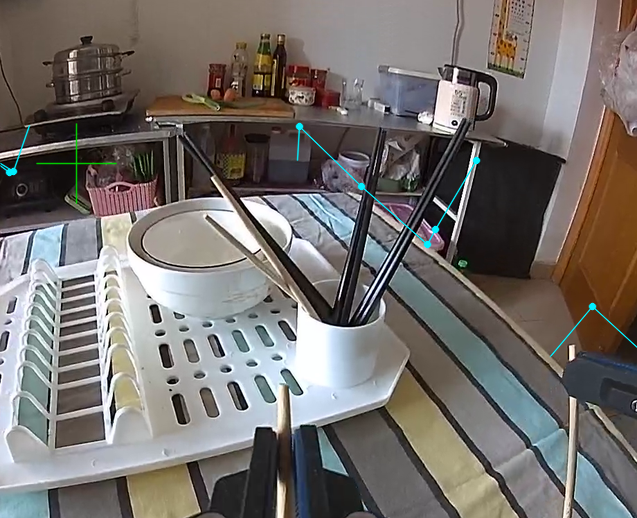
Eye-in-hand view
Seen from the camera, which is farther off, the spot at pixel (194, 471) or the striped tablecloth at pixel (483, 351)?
the striped tablecloth at pixel (483, 351)

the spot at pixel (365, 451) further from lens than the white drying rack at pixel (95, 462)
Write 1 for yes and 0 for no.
1

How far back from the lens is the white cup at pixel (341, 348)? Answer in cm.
approximately 30.6 cm

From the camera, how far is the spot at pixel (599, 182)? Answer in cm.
approximately 175.4 cm

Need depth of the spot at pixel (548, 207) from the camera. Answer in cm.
approximately 193.4 cm

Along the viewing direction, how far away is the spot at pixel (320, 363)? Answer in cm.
approximately 31.9 cm

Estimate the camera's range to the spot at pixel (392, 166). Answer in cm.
approximately 171.4 cm

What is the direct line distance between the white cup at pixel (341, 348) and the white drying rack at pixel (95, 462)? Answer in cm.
approximately 19.3 cm

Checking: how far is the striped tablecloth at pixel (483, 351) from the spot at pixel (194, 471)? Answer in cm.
approximately 30.1 cm

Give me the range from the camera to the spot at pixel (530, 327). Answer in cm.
approximately 171.0 cm

